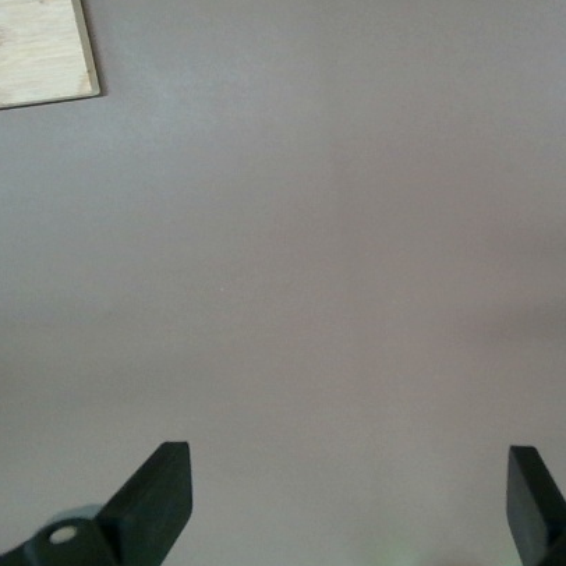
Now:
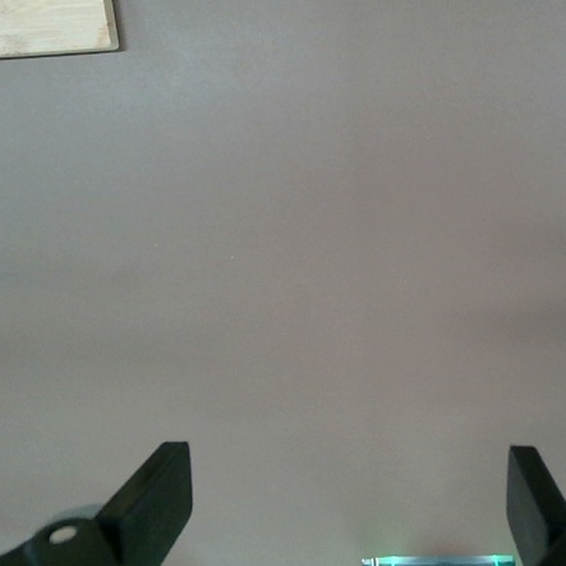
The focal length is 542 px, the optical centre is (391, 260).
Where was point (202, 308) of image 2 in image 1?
[196, 341]
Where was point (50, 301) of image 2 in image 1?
[45, 344]
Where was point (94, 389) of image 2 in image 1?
[93, 429]
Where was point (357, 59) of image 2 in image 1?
[332, 88]
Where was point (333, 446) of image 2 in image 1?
[334, 470]
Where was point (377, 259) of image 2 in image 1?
[364, 282]
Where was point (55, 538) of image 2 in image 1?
on the gripper
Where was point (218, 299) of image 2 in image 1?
[210, 330]
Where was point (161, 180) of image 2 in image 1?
[147, 218]
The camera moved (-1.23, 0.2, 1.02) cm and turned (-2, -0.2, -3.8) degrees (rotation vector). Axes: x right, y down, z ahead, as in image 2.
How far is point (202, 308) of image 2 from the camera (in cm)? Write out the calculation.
In image 1: (196, 341)
Lens distortion: small
Corrected for the turn = (196, 341) rotated by (2, 0.2, 3.8) degrees = (195, 309)
Disparity in x = 195 - 202 = -7 px, too small to triangulate
Depth ≈ 60.4 cm
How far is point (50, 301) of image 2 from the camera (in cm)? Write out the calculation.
In image 1: (45, 344)
Lens distortion: small
Corrected for the turn = (45, 344) rotated by (2, 0.2, 3.8) degrees = (45, 302)
Disparity in x = 45 - 50 = -5 px, too small to triangulate
Depth ≈ 60.5 cm
